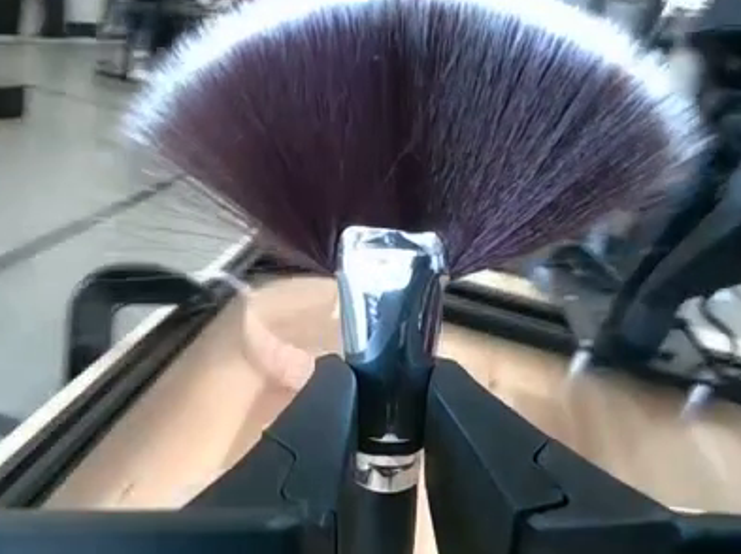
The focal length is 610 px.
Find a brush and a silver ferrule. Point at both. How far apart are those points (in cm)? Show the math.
Brush: at (423, 119), depth ≈ 10.1 cm
Silver ferrule: at (389, 260), depth ≈ 9.8 cm
Offset in the image plane ≈ 2.4 cm
Depth offset = 10.1 - 9.8 = 0.3 cm
Straight-line distance = sqrt(offset in the image plane^2 + depth offset^2) = sqrt(2.4^2 + 0.3^2) = 2.4 cm
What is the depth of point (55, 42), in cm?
500.9
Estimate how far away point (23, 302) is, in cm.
202.0
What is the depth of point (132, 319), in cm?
44.1
